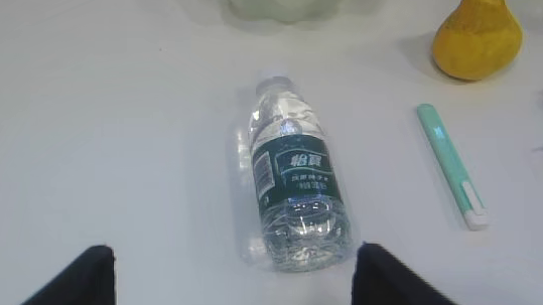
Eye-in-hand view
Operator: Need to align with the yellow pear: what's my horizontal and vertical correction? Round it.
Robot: 21 cm to the right and 1 cm up.
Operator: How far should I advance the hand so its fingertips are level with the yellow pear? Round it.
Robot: 34 cm.
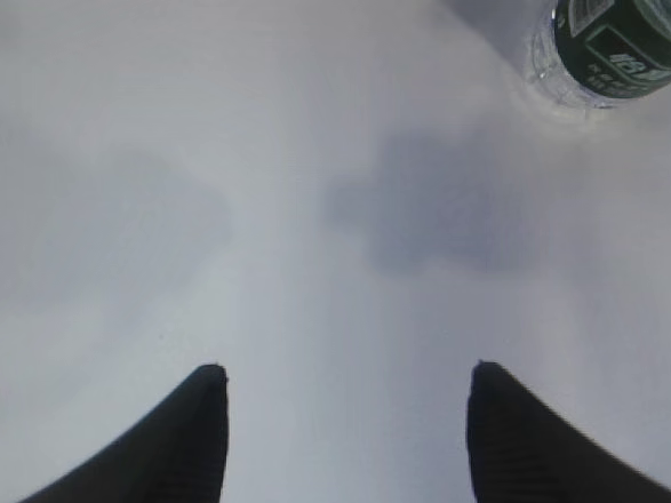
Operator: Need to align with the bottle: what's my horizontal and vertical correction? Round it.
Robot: 10 cm to the right and 7 cm up.
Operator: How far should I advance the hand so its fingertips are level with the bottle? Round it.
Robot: 13 cm.
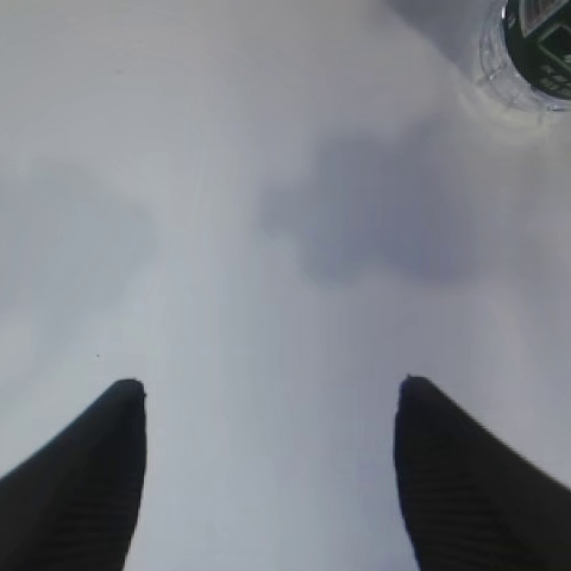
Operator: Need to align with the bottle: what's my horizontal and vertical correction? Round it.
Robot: 10 cm to the right and 7 cm up.
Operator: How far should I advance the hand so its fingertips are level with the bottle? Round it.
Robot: 13 cm.
